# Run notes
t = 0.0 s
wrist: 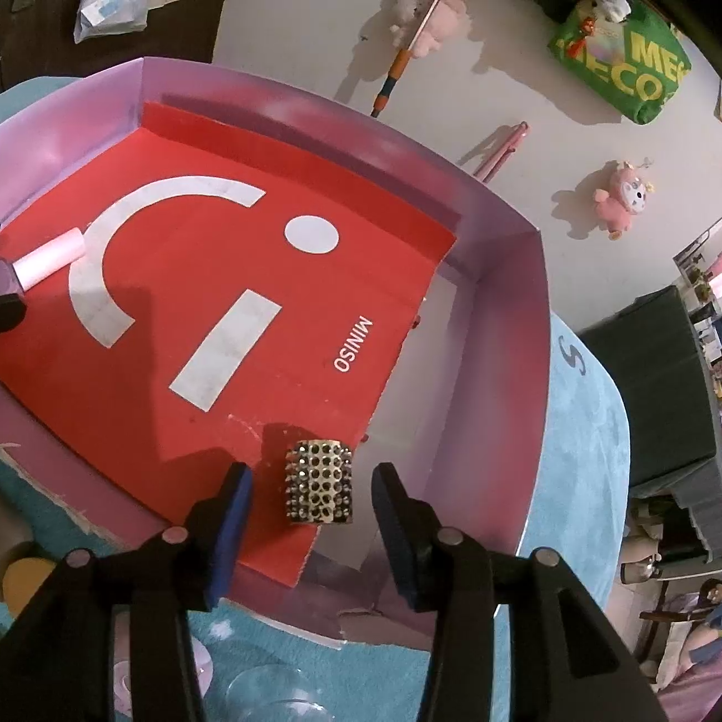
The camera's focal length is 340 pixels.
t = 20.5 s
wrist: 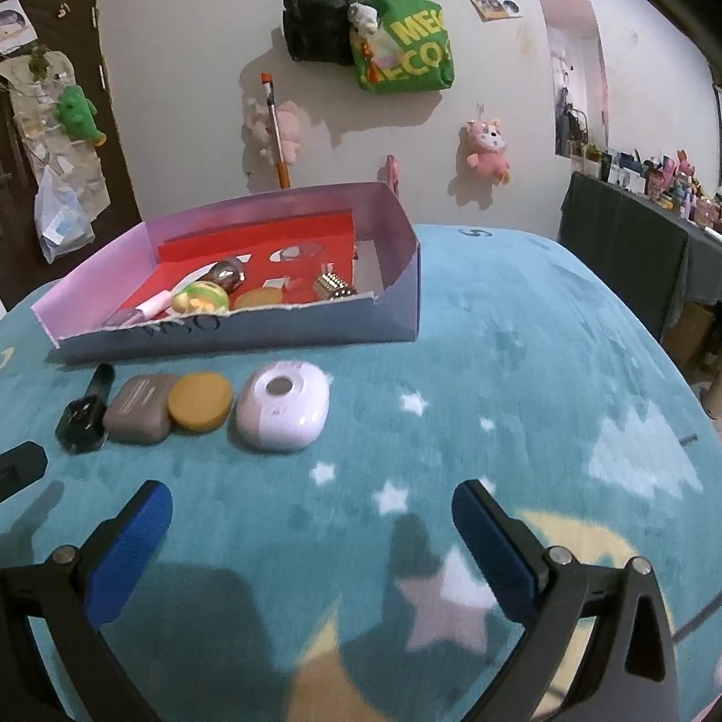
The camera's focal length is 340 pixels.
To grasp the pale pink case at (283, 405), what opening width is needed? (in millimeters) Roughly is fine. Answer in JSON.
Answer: {"result_mm": 46}
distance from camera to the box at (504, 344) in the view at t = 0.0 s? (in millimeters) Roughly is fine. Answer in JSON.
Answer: {"result_mm": 152}
